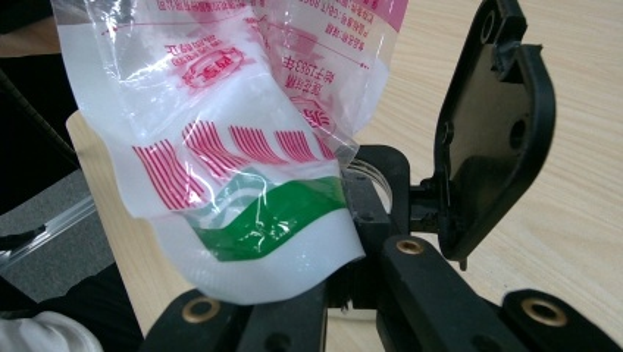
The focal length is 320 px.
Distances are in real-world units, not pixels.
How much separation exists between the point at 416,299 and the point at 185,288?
22.0cm

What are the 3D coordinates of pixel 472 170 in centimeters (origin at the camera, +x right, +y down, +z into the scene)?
(5.4, -0.2, 10.7)

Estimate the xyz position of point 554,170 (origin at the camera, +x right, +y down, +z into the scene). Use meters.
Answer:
(0.178, -0.003, 0.232)

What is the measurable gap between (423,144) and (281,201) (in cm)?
23.2

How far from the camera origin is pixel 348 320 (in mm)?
199

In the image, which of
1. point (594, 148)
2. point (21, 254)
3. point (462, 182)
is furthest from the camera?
point (21, 254)

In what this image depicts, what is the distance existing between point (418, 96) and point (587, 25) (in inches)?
7.54

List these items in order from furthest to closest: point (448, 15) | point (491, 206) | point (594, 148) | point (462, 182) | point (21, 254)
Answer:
1. point (21, 254)
2. point (448, 15)
3. point (594, 148)
4. point (462, 182)
5. point (491, 206)

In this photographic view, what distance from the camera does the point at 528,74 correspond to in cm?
7.1

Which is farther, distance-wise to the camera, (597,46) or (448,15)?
(448,15)

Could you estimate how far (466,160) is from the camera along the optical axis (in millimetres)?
115

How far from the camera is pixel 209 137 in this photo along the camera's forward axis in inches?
2.84

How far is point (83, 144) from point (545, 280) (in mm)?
475

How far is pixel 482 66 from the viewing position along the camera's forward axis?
10.8 cm

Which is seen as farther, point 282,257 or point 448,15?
point 448,15

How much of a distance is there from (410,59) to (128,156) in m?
0.341

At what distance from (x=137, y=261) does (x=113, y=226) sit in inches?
2.13

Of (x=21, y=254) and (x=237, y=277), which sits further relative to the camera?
(x=21, y=254)

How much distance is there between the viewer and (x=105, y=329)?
311 mm

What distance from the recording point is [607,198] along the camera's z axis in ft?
0.693

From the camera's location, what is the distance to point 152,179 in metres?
0.070

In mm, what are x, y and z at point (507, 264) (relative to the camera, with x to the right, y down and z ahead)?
(123, 56, 199)

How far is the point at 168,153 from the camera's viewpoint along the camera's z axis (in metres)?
0.071
